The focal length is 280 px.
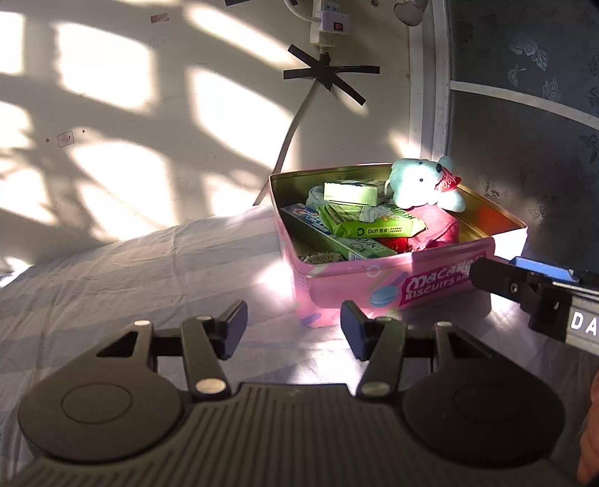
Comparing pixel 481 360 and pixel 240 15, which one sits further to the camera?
pixel 240 15

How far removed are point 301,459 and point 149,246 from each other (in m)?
0.452

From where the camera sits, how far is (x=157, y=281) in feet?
1.096

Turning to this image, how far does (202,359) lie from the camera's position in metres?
0.072

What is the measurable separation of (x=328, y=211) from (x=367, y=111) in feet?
1.125

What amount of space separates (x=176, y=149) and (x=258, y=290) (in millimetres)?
302

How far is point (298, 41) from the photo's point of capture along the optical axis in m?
0.429

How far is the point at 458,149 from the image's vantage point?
1.840 feet

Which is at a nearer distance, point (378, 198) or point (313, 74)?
point (378, 198)

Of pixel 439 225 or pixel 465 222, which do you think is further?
pixel 465 222

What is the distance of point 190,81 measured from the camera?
0.395 meters

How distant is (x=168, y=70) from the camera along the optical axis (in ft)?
1.214

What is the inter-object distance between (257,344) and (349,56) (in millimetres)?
556

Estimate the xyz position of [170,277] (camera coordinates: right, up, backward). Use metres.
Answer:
(-0.161, -0.048, -0.343)

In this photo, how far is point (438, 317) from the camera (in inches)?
9.83

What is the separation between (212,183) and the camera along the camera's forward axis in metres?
0.499

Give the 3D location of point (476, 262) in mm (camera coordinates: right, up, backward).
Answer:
(106, -12, -135)
